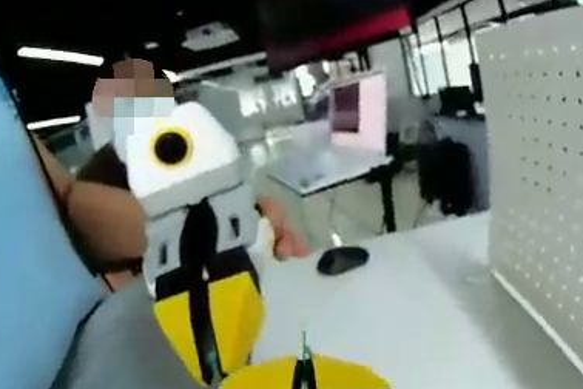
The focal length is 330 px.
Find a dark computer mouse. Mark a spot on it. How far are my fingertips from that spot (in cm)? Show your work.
Where the fingertips would meet: at (330, 337), depth ≈ 12.8 cm
Dark computer mouse: at (336, 261), depth ≈ 57.7 cm
Forward = object depth - fingertip depth = 57.7 - 12.8 = 44.9 cm
Right of the fingertips ≈ 4.8 cm
Down from the fingertips ≈ 4.7 cm
Distance = √(forward² + right² + down²) = √(44.9² + 4.8² + 4.7²) = 45.4 cm
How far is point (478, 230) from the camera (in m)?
0.61
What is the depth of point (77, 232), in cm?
33.2
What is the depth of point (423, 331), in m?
0.39
